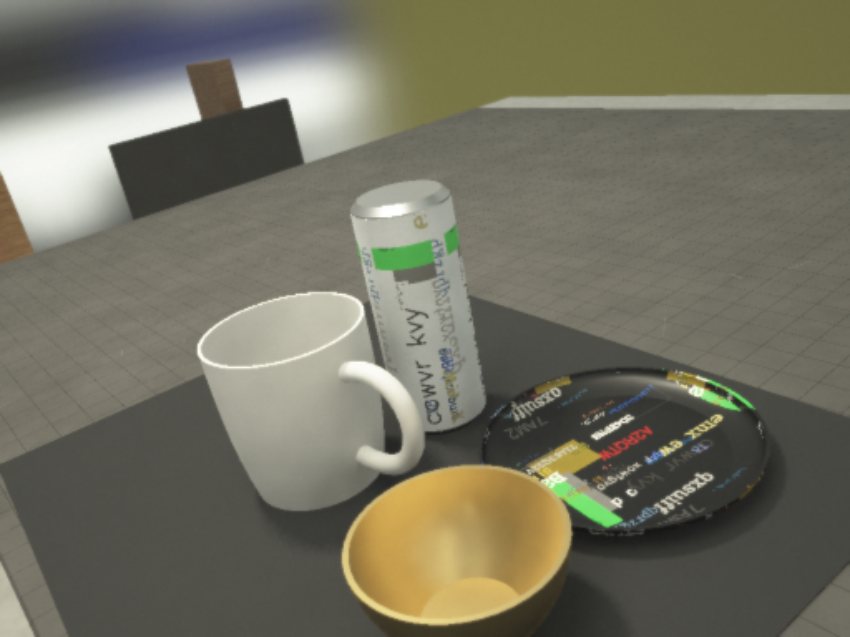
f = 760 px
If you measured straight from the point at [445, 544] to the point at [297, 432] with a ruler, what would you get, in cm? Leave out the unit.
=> 8.9
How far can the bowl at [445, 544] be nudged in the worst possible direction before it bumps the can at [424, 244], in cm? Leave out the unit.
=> 9.1
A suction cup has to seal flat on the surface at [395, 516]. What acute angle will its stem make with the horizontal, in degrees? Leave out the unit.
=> 15
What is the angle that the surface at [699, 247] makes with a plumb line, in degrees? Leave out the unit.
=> 90
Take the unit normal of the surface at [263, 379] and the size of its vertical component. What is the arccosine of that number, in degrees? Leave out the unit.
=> 90
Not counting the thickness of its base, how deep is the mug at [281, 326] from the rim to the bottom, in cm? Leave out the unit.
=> 8.0
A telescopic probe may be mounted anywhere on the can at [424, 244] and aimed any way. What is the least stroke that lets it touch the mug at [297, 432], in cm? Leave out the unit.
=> 1.0
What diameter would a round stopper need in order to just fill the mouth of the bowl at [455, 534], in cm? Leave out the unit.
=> 8.1
